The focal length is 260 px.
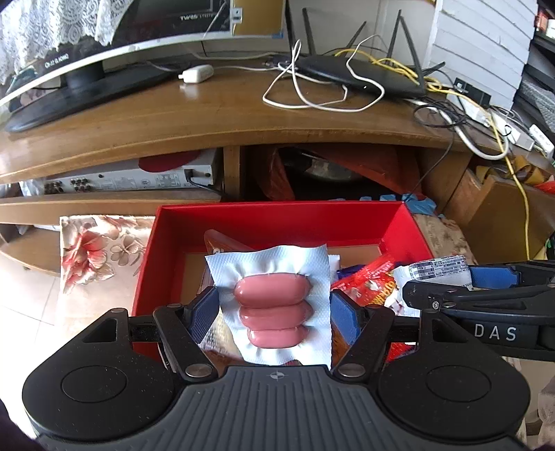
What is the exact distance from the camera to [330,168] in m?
0.416

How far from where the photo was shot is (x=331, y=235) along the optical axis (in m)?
0.309

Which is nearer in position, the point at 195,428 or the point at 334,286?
the point at 195,428

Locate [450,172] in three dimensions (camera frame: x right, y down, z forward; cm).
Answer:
(34.3, -12.2, 41.9)

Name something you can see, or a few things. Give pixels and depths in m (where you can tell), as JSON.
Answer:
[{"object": "open red cardboard box", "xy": [277, 222], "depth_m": 0.284}, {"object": "black monitor", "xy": [83, 62]}, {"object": "curved brown wooden bench", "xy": [225, 118], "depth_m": 0.271}]

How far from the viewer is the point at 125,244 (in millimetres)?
302

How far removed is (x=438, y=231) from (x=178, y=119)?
387mm

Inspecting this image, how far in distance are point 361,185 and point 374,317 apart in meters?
0.377

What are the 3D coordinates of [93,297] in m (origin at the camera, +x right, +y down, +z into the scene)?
(-0.217, 0.075, 0.245)

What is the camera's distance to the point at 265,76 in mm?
398

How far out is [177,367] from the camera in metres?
0.062

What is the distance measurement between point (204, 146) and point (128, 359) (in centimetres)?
23.3

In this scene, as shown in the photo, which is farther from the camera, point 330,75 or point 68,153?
point 330,75

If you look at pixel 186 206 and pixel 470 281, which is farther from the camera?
pixel 186 206

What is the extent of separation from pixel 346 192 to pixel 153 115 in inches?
12.71

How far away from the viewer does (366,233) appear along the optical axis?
0.315m

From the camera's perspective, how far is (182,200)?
286mm

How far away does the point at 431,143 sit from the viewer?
0.965 feet
